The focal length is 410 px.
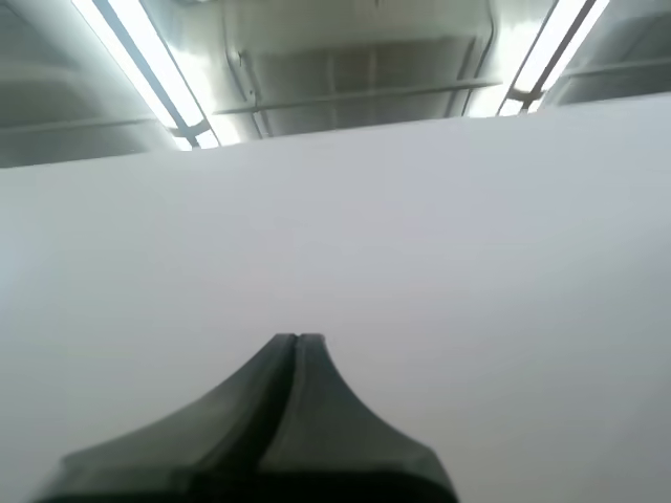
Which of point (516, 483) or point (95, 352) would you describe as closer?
point (516, 483)

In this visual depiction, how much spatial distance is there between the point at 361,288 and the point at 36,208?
1.742 feet

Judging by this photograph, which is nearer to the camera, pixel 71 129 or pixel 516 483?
pixel 516 483

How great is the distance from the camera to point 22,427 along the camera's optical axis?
520 millimetres

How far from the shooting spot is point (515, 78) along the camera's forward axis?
2.193m

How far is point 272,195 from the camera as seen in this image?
611 millimetres

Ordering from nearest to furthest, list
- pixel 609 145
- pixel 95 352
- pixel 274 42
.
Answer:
1. pixel 95 352
2. pixel 609 145
3. pixel 274 42

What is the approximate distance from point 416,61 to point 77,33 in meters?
1.627

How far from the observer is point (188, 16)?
1.847 meters

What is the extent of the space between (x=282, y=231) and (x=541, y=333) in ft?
1.222

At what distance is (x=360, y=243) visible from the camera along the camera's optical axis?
57.0cm

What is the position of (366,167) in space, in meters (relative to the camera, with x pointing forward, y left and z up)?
(0.616, -0.035, 0.126)

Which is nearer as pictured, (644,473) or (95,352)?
(644,473)

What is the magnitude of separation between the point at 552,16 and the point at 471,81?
0.532m

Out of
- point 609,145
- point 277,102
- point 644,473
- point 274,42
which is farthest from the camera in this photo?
point 277,102

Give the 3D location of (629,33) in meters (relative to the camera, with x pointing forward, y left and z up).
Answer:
(2.092, -1.483, 1.128)

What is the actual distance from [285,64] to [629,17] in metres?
1.736

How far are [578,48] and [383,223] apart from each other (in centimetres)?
209.5

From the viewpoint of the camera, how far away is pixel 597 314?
0.522 metres

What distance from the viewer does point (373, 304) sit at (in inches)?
21.32

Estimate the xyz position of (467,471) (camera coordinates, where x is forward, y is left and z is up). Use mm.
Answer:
(479, -147, -262)

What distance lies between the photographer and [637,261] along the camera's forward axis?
21.21 inches

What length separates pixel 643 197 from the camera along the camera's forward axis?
56.7cm
